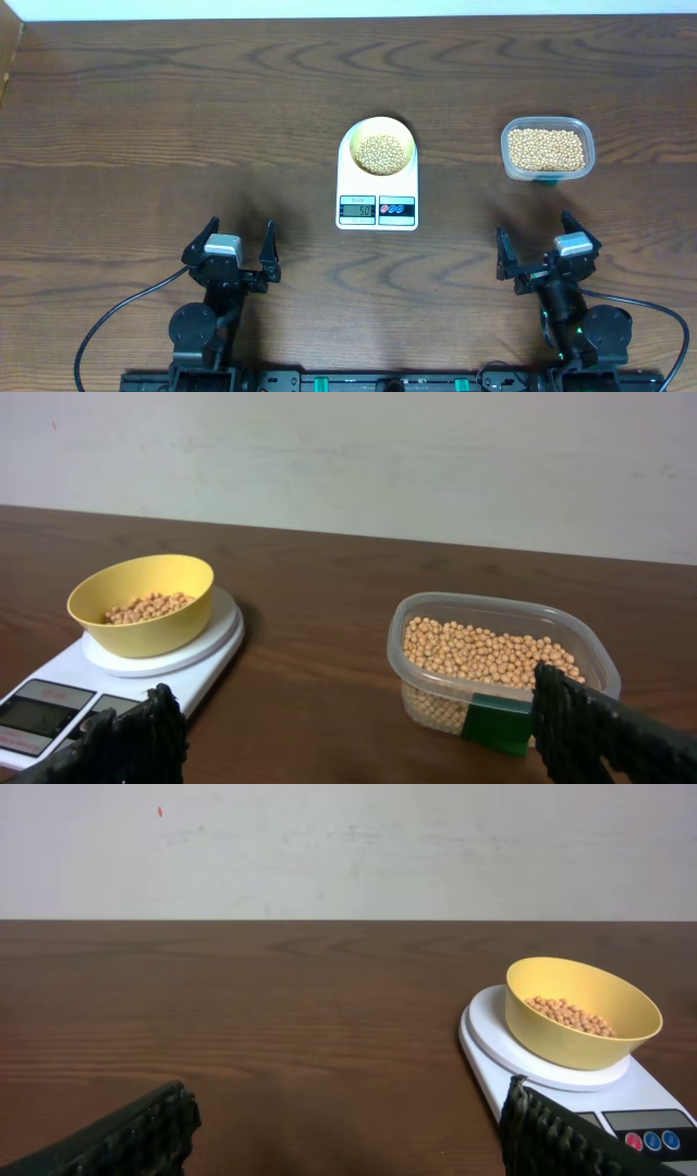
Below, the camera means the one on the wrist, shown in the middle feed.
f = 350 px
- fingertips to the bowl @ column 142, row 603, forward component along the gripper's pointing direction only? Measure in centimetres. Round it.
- 24cm
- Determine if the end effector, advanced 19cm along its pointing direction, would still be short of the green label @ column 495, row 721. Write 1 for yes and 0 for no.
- 0
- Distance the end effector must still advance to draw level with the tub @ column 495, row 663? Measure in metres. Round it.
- 0.16m
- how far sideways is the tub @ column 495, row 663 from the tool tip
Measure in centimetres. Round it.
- Right 12cm
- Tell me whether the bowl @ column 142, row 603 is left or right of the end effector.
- Left
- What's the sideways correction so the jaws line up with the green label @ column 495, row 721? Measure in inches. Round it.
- Right 4in
